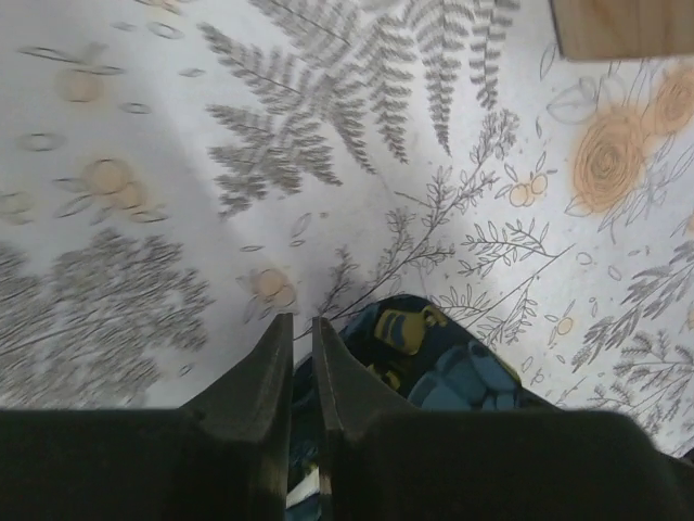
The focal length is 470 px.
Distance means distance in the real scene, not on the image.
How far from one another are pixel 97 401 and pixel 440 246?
0.13 meters

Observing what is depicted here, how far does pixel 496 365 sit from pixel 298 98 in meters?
0.10

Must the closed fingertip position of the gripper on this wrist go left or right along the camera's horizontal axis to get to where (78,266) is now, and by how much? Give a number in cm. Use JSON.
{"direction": "left", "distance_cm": 6.4}

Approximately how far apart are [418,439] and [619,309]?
24.1 cm

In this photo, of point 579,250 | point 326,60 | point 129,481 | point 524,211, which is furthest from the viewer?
point 579,250

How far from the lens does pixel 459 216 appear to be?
0.18 meters

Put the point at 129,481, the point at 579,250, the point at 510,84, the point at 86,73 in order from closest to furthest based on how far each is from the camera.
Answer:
the point at 129,481, the point at 86,73, the point at 510,84, the point at 579,250

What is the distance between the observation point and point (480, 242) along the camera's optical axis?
19.0 centimetres

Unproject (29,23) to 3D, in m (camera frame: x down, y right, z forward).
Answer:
(-0.058, -0.077, 0.107)

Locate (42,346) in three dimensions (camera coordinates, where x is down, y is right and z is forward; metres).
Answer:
(0.026, -0.091, 0.132)

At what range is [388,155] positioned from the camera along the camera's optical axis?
16.1cm

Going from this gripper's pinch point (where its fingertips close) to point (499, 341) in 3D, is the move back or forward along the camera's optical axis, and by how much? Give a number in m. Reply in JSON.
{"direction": "forward", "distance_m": 0.065}

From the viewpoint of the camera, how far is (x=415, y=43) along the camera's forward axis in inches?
5.97

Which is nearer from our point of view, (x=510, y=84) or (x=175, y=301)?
(x=175, y=301)

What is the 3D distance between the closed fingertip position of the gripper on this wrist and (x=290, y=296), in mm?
16

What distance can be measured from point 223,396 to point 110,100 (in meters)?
0.09

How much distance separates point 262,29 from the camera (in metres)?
0.13

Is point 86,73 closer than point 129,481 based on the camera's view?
No

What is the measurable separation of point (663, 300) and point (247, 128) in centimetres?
23.5

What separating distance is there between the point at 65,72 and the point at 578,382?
0.848 ft

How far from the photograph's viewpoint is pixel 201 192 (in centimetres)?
13.8

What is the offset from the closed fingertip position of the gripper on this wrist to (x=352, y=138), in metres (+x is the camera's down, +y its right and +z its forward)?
(-0.060, 0.015, 0.004)

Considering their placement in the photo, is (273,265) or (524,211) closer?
(273,265)

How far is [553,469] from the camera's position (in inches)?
1.28

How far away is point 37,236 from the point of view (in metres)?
0.12

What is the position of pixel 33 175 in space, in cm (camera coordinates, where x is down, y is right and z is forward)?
(-2.3, -8.3, 11.7)

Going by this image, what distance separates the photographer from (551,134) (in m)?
0.19
